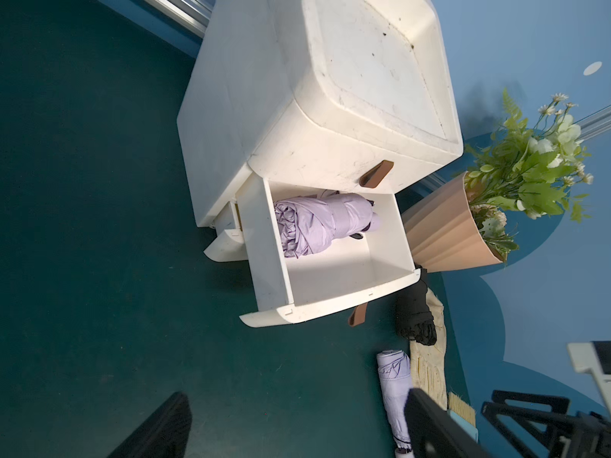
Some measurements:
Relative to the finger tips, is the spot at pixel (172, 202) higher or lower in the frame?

higher

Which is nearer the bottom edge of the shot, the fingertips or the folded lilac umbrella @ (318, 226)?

the fingertips

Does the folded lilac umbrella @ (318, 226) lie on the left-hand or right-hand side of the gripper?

right

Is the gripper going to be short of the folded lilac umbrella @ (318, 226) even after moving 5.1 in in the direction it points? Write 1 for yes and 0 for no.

1

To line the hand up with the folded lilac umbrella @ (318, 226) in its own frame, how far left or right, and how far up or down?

right: 0.8 in / down: 1.0 in

